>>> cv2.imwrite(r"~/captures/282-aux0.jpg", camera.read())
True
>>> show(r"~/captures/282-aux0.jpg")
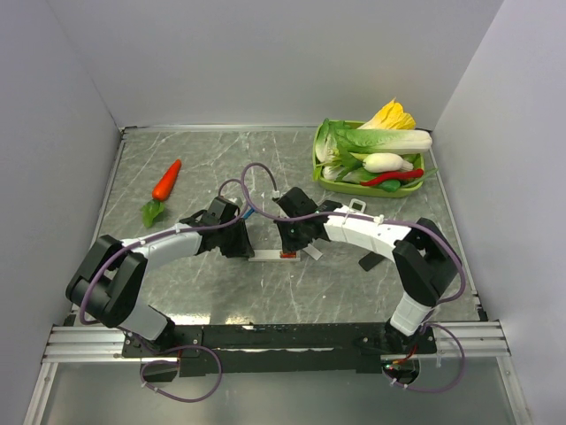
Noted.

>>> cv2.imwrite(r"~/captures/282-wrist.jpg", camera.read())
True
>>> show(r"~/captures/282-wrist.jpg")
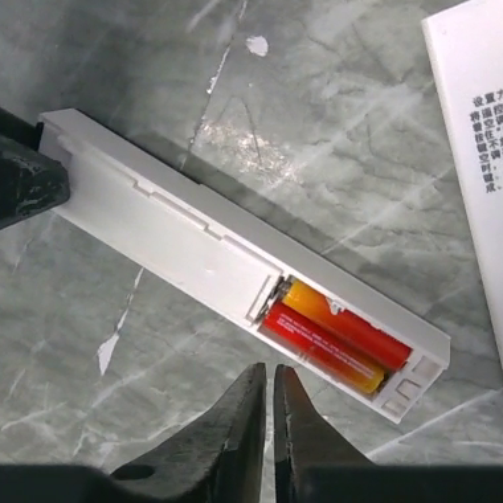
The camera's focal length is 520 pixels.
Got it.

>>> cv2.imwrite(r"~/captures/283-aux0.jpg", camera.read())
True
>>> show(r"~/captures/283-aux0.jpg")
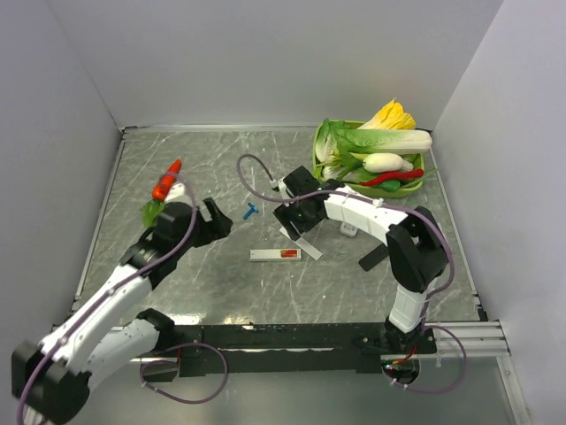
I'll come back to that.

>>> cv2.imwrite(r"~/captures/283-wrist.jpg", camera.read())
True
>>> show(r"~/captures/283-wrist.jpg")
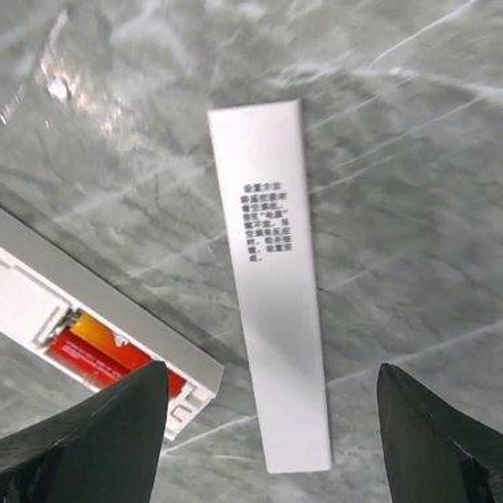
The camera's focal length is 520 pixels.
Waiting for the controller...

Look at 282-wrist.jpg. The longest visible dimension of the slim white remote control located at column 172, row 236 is 145 mm.
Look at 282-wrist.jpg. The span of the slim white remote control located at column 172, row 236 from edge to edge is 33 mm.
